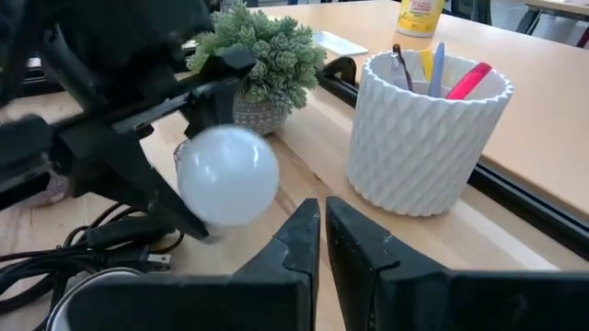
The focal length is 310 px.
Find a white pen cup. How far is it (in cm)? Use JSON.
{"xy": [420, 133], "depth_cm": 22.1}
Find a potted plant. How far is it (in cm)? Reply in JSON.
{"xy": [277, 39], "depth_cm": 30.5}
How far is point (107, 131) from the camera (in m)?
0.152
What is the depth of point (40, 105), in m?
0.412
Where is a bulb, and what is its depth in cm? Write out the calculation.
Position in the image: (227, 164)
Edges: (178, 176), (278, 176)
Apparent size = 278 - 178 = 100 px
Physical size ≈ 5.6 cm
Depth = focal length × physical size / apparent size = 310 × 5.6 / 100 = 17.4 cm
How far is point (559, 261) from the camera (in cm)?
24.0
